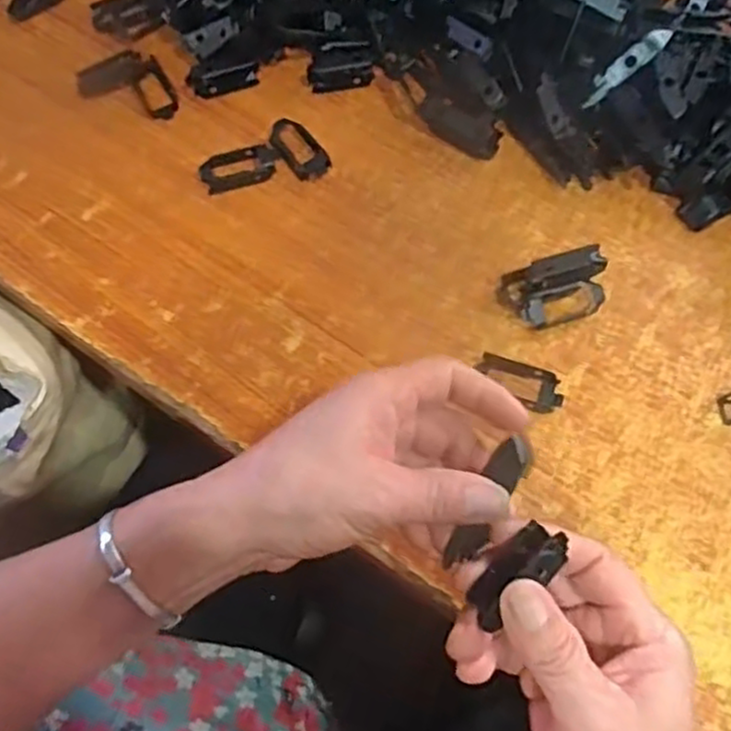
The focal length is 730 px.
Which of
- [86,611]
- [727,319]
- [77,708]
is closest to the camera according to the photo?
[86,611]

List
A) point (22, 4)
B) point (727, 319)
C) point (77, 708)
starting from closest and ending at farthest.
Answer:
point (77, 708) → point (727, 319) → point (22, 4)

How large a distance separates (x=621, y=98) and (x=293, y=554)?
0.347 meters

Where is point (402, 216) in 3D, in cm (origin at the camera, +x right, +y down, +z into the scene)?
(2.3, -9.6, 46.5)

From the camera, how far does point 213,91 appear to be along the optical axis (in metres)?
0.495

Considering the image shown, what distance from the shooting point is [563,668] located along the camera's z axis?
0.288 metres

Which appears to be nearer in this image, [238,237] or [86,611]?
[86,611]

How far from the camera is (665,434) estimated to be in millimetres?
419

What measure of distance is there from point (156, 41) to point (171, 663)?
0.422 metres

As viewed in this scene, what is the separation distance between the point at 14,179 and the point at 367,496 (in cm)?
33.0

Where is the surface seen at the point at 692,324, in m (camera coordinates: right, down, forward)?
(0.195, -0.026, 0.448)

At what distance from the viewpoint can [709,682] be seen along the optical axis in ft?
1.221

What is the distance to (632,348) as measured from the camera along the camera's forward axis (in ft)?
1.440

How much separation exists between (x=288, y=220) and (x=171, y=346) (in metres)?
0.110

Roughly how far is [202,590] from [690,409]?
287mm

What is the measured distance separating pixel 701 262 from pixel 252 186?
286 mm

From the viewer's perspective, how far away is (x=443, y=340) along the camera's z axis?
17.12 inches

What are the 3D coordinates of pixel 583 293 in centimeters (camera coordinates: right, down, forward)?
(12.9, -4.4, 44.4)

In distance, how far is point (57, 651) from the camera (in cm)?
29.0

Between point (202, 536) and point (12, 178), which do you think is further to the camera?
point (12, 178)

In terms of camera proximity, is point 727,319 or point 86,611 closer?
point 86,611

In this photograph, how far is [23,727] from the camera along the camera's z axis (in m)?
0.303

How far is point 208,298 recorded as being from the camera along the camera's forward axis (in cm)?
43.2
